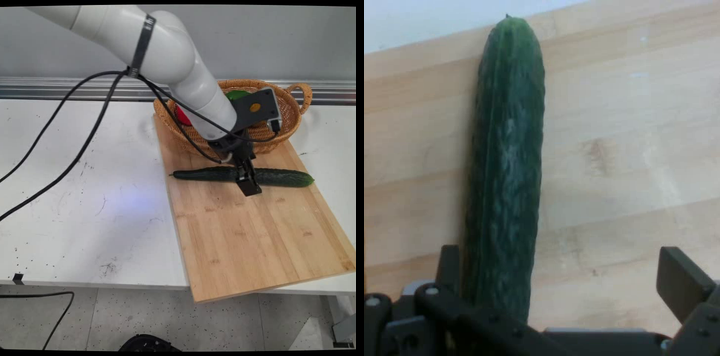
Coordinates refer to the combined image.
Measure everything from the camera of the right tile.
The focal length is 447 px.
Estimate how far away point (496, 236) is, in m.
0.22
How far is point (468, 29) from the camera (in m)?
0.30
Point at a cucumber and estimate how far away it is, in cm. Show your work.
Pixel: (506, 170)
Opposite edges: (471, 165), (541, 171)
Apparent size = √((541 - 471)² + (171 - 165)²) = 70 px
True size ≈ 3.8 cm
Distance from the camera = focal length · true size / apparent size = 447 · 3.8 / 70 = 24.3 cm
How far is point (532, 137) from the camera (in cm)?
23.6
